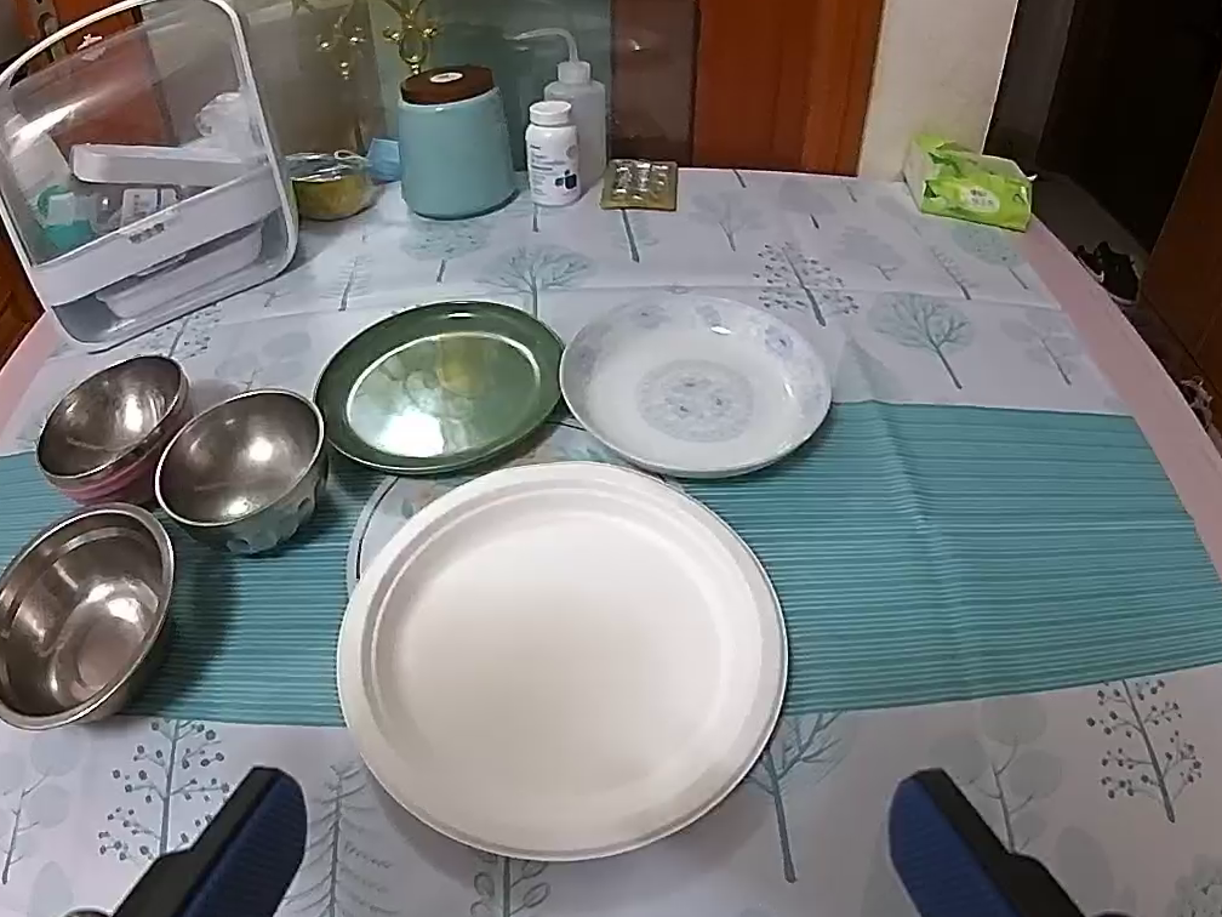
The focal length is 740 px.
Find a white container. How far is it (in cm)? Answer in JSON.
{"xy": [548, 136], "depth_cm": 59.9}
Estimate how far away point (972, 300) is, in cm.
57.0
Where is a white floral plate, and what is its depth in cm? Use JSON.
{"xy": [697, 387], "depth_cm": 49.2}
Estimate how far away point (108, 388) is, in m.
0.435
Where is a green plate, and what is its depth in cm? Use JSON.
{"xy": [441, 387], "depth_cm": 49.4}
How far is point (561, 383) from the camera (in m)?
0.462
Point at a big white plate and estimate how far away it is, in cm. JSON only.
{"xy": [563, 661], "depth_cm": 37.8}
